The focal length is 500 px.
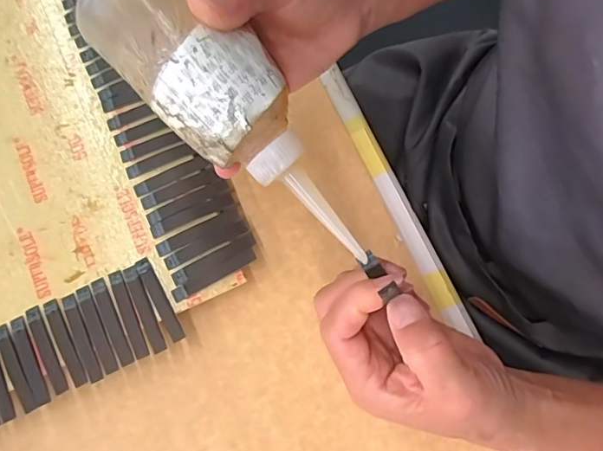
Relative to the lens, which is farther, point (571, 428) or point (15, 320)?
point (15, 320)

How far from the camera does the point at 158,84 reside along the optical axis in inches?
8.49

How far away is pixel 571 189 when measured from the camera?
289mm

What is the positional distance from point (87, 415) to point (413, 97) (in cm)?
41.1

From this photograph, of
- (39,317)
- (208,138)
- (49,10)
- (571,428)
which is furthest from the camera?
(49,10)

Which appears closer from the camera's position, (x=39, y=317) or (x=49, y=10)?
(x=39, y=317)

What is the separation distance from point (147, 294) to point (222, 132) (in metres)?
0.149

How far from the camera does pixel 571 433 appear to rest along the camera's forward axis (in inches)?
10.90

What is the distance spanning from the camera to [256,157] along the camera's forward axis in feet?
0.758

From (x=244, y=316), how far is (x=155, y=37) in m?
0.196

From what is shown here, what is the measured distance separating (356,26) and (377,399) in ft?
0.663

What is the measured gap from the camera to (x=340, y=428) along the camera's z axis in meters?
0.324

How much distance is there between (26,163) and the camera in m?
0.342

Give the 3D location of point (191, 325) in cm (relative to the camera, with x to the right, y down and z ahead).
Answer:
(-7.6, 6.8, 33.6)

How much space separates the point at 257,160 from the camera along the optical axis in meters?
0.231

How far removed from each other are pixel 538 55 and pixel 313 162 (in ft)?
0.498

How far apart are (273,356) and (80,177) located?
184mm

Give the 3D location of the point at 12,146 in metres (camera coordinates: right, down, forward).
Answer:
(-0.209, -0.057, 0.345)

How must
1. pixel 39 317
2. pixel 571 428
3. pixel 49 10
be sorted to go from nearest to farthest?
pixel 571 428, pixel 39 317, pixel 49 10

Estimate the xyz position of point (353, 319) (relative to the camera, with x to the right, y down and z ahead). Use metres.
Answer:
(0.025, 0.045, 0.242)

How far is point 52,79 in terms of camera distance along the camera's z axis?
35.6 cm

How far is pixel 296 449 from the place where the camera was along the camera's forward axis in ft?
1.053

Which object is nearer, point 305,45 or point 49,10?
point 305,45
